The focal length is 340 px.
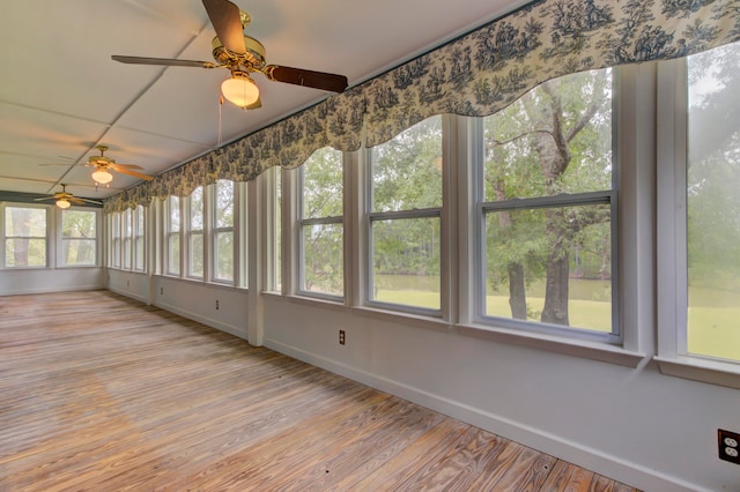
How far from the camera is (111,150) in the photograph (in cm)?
461

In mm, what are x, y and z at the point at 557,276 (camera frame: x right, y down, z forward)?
(1097, 179, 1962)

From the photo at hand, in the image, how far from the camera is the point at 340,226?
10.4 feet

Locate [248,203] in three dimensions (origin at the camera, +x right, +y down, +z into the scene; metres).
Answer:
(-1.48, -0.51, 4.08)

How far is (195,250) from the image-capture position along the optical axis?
542 centimetres

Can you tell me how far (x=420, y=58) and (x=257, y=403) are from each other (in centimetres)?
276

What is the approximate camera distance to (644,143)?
1.61m

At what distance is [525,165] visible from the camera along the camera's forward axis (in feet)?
6.75

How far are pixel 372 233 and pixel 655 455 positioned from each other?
2.15m

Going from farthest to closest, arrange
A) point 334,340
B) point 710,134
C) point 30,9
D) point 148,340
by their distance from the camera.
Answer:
point 148,340 > point 334,340 > point 30,9 > point 710,134

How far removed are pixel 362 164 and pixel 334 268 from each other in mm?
1012

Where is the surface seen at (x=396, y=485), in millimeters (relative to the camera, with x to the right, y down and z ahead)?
(129, 1189, 1666)

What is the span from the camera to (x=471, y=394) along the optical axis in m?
2.21

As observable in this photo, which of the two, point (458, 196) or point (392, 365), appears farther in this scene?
point (392, 365)

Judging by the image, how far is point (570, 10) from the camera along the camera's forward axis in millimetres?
1709

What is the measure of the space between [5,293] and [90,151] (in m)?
6.11

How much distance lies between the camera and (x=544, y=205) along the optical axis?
197cm

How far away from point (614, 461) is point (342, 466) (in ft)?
4.56

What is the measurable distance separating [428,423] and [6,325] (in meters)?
6.31

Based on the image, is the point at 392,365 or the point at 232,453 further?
the point at 392,365

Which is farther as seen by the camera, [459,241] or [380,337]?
[380,337]

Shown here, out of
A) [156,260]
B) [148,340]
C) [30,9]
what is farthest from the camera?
[156,260]

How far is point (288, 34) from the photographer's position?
2.12 m
